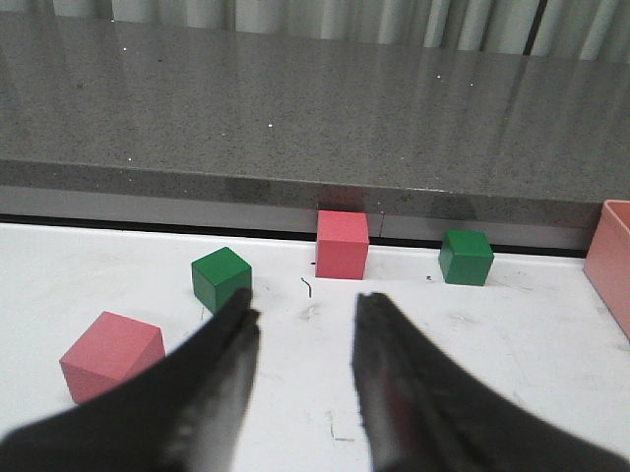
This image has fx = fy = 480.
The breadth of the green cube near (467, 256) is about 7 cm.
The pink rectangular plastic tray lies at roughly 58 cm from the camera.
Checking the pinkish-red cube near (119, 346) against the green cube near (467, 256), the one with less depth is the pinkish-red cube.
